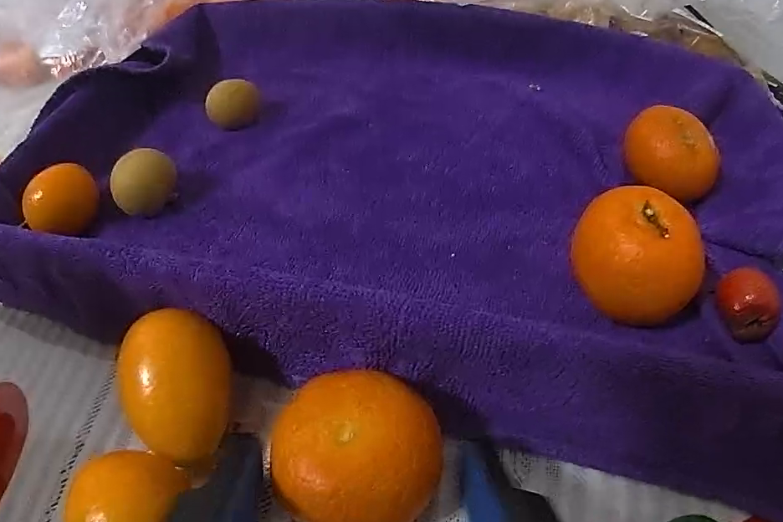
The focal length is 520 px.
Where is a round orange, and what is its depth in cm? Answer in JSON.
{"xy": [357, 455], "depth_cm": 10.2}
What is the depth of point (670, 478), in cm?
11.3
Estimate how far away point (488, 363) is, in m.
0.111
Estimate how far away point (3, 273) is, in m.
0.159
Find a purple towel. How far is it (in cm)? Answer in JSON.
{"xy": [420, 183], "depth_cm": 19.0}
